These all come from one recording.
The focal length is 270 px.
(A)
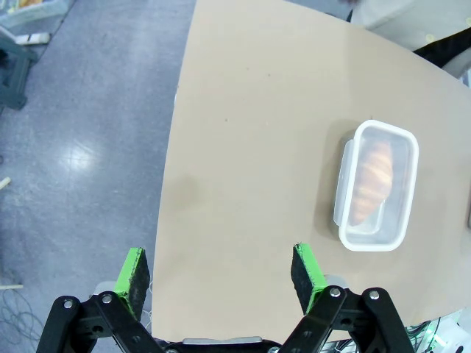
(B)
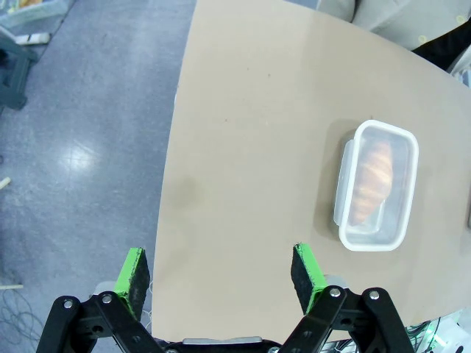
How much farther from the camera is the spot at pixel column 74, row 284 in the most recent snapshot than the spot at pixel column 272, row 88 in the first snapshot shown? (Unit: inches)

33.0 inches

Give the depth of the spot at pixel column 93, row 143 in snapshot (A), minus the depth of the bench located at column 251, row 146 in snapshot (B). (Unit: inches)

31.4 inches

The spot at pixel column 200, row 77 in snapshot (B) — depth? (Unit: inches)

14.4 inches

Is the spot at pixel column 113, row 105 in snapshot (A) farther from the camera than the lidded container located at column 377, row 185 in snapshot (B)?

Yep

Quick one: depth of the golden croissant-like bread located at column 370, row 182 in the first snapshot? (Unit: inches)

16.0 inches

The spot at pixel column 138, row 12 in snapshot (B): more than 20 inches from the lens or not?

Yep

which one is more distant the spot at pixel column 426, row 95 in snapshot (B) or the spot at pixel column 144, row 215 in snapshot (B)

The spot at pixel column 144, row 215 in snapshot (B)

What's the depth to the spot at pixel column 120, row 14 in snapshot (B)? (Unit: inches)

44.8 inches

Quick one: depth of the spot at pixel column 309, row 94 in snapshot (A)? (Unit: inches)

15.2 inches

